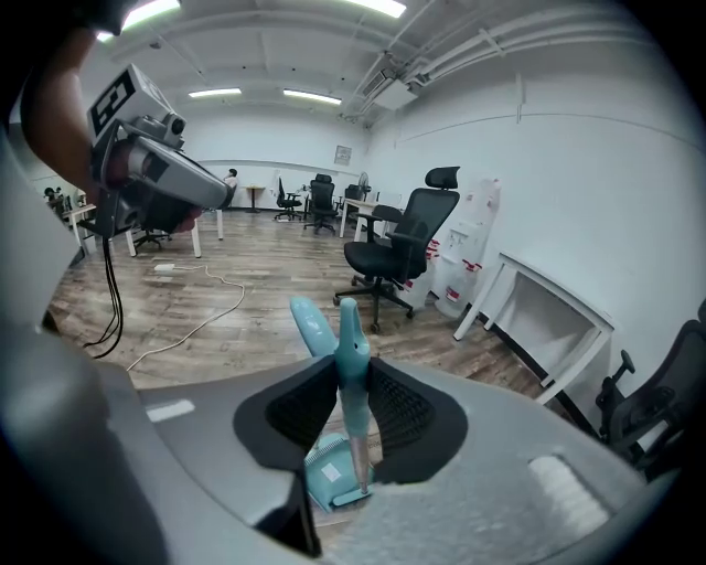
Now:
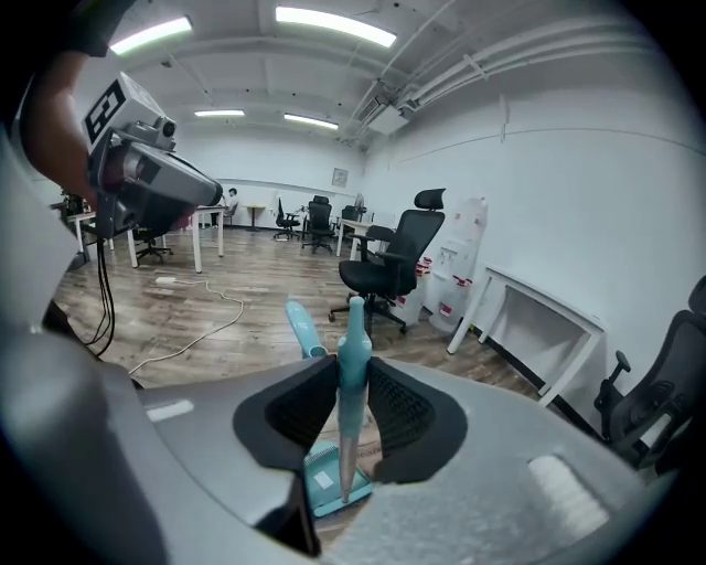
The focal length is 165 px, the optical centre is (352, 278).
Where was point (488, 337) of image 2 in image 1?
[494, 324]
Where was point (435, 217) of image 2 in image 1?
[448, 197]
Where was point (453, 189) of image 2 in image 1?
[466, 168]
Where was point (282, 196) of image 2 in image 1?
[283, 176]
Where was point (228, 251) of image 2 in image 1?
[228, 233]
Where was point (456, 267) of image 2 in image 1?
[465, 251]
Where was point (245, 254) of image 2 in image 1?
[245, 236]
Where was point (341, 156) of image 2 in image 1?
[344, 132]
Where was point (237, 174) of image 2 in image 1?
[236, 155]
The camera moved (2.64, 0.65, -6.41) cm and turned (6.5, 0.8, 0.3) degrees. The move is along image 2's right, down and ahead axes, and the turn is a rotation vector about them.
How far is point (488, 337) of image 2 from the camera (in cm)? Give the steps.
Same point in image 1: (494, 324)
Lens distortion: too large to triangulate
Estimated depth ≈ 127.3 cm
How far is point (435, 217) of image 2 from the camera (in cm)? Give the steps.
Same point in image 1: (448, 197)
Lens distortion: too large to triangulate
Estimated depth ≈ 108.4 cm
